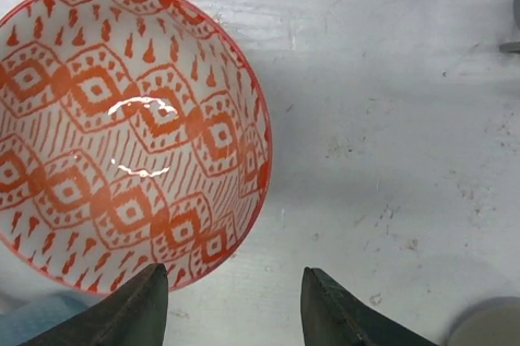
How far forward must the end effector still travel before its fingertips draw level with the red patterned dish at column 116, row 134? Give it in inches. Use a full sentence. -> Counting only the direction the gripper points, the red patterned dish at column 116, row 134 is ahead of the jaw tips by 3.5 in.
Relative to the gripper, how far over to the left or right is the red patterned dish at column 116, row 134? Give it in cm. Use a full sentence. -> In the left-right direction, the red patterned dish at column 116, row 134 is displaced from the claw by 5.5 cm left.
